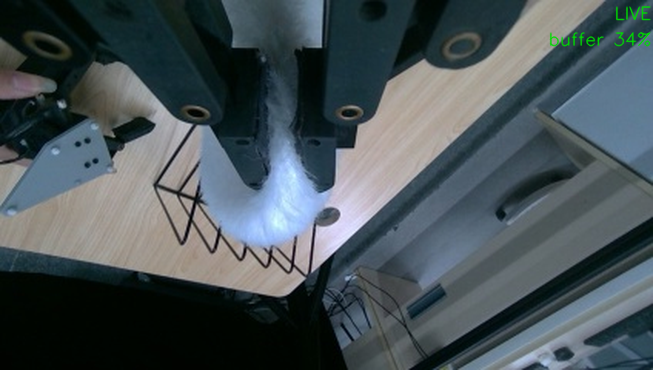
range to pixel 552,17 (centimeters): 45.8
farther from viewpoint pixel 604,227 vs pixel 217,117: pixel 604,227
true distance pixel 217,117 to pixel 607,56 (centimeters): 171.3
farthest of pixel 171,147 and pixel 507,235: pixel 507,235
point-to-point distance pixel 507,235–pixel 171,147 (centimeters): 134.8
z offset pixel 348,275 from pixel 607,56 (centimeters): 60.3
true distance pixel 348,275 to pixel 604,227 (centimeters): 117.3
